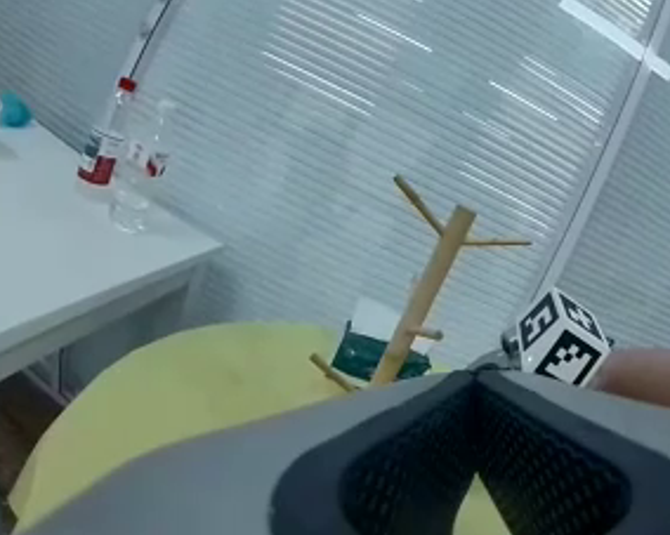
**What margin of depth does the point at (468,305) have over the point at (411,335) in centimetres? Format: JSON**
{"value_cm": 43.9}

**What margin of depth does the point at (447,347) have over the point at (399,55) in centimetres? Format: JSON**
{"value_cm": 13.5}

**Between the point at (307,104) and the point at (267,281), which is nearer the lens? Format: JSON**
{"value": "point at (307,104)"}

